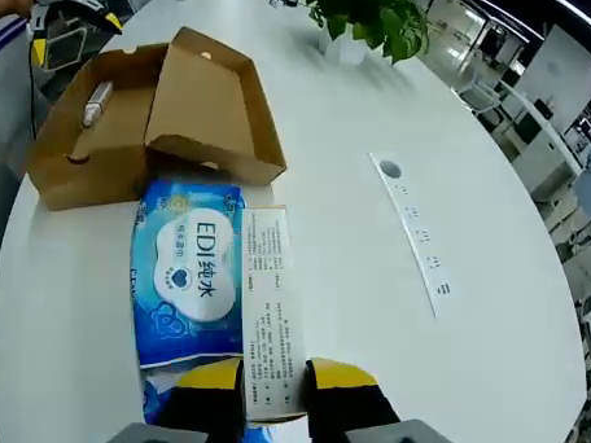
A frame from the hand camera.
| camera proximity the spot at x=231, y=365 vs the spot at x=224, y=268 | the spot at x=231, y=365 |
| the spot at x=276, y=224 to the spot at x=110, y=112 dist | 41 cm |
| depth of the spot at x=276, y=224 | 15 cm |
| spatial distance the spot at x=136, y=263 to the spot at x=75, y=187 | 13 cm |
